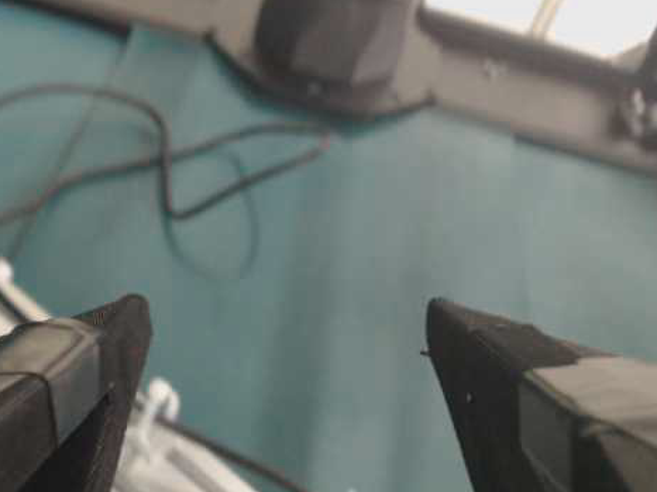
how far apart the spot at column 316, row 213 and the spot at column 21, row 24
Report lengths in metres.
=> Just about 0.288 m.
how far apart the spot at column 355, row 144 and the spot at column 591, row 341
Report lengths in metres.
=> Just about 0.232 m.
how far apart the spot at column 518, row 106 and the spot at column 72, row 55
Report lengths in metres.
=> Just about 0.376 m.
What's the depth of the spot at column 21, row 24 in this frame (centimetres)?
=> Around 70.5 cm.
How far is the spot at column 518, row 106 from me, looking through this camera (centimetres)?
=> About 79.0 cm from the camera.
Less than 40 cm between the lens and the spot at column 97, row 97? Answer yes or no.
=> no
